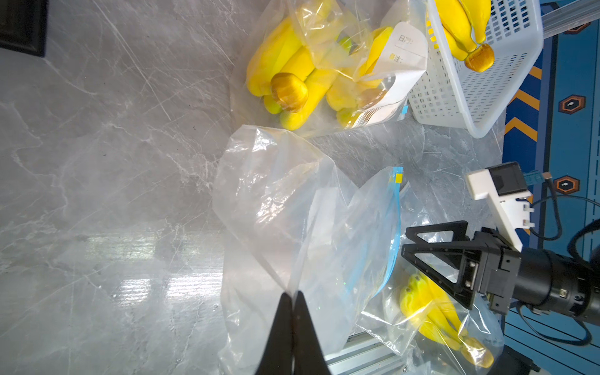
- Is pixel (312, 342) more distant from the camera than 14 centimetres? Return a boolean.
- False
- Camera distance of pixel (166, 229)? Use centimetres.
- It's 24 centimetres away.
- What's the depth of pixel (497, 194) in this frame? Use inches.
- The camera is 9 inches from pixel (497, 194).
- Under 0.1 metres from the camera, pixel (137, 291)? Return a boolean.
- False
